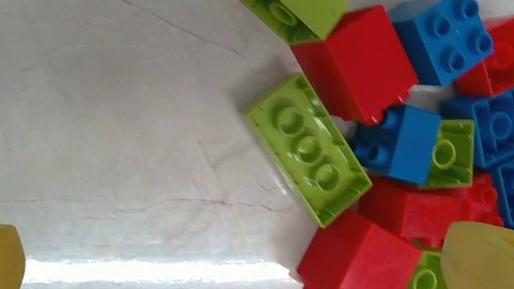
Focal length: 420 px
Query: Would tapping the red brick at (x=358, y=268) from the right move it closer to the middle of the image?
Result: Yes.
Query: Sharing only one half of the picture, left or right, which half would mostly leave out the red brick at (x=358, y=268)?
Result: Left.
